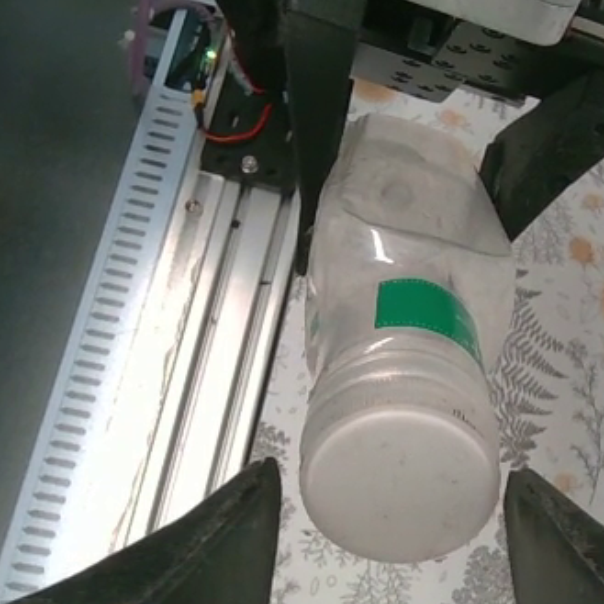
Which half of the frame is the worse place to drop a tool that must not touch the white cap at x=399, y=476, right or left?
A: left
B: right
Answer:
B
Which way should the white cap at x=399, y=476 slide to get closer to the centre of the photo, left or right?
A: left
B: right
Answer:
A
